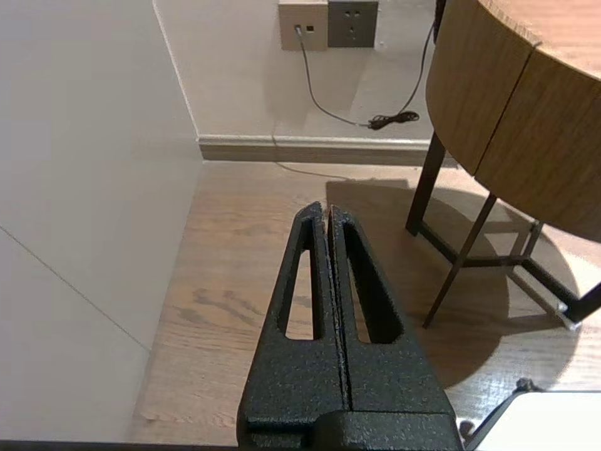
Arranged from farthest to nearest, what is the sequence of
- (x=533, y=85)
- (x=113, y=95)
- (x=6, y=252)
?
(x=113, y=95)
(x=6, y=252)
(x=533, y=85)

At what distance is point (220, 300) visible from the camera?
0.944 m

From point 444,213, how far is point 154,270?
731 millimetres

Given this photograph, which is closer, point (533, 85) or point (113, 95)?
point (533, 85)

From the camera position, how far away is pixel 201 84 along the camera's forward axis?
2.917 feet

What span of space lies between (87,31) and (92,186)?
0.755 feet

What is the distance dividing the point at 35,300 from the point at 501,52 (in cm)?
62.4

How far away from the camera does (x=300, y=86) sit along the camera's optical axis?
3.001 feet

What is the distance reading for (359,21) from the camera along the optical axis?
804 mm

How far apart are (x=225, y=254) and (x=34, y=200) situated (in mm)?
523

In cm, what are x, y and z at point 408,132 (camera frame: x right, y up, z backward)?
(28.0, 24.4, -107.1)

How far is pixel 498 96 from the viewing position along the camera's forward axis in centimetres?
36.4

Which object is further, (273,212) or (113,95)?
(273,212)

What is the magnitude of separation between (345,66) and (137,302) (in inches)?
26.41

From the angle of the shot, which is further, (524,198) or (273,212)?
(273,212)

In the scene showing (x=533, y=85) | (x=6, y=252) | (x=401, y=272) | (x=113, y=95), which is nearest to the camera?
(x=533, y=85)

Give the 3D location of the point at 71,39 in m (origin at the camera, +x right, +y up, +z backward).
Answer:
(-0.320, 0.259, -0.555)

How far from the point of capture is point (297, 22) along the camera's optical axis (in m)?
0.761

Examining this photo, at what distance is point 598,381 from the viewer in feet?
2.591

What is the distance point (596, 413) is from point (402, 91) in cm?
71.9

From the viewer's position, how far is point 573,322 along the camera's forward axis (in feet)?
2.826

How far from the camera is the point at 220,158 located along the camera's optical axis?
117.8 cm

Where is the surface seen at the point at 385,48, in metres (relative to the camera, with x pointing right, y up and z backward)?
(0.179, 0.375, -0.865)
